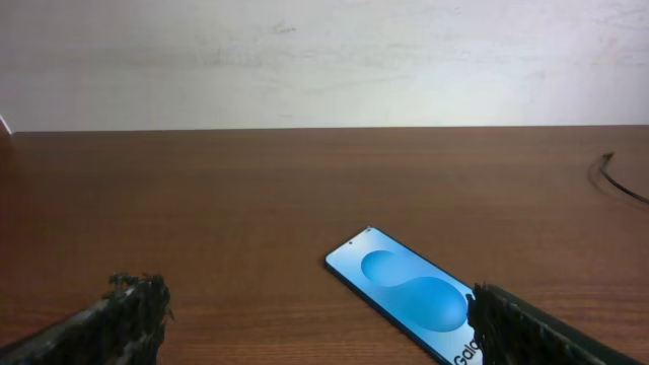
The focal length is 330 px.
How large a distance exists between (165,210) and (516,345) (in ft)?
1.33

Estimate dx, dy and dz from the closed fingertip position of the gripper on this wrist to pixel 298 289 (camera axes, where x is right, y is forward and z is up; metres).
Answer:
(-0.024, 0.207, -0.064)

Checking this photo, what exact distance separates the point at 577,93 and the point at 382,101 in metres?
0.36

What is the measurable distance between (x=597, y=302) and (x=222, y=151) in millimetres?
504

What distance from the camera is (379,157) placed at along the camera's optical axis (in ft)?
1.70

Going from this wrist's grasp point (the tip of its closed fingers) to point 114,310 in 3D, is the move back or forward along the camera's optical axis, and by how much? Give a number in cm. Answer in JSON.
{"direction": "back", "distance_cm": 1.8}

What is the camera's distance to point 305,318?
0.906ft

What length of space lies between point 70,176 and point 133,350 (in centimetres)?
50.0

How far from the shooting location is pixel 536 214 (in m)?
0.40

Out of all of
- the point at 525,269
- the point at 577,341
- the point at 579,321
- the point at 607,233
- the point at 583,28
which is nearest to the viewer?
the point at 577,341

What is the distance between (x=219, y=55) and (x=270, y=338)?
453mm

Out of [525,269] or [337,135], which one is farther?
[337,135]

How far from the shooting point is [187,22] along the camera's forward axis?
510 mm

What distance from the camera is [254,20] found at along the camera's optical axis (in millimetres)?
513

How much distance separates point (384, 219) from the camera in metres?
0.39

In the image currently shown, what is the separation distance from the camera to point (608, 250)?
0.34 meters

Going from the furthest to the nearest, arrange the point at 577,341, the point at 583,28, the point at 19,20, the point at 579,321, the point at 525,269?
the point at 583,28, the point at 19,20, the point at 525,269, the point at 579,321, the point at 577,341

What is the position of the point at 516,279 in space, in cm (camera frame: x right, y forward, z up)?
(18.2, 31.2, -9.2)

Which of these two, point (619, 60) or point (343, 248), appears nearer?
point (343, 248)

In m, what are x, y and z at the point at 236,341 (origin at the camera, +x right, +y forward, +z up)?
(-0.070, 0.258, -0.125)

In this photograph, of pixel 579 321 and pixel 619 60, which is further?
pixel 619 60

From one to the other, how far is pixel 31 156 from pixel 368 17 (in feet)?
1.89

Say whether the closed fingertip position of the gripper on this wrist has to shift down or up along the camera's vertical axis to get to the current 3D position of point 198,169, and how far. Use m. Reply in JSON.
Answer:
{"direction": "up", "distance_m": 0.054}

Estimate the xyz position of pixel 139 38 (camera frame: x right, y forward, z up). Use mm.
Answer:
(-296, 519, 231)

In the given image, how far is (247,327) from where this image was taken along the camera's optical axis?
0.882ft

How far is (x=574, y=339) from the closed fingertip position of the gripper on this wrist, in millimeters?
59

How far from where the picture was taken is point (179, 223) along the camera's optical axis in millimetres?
381
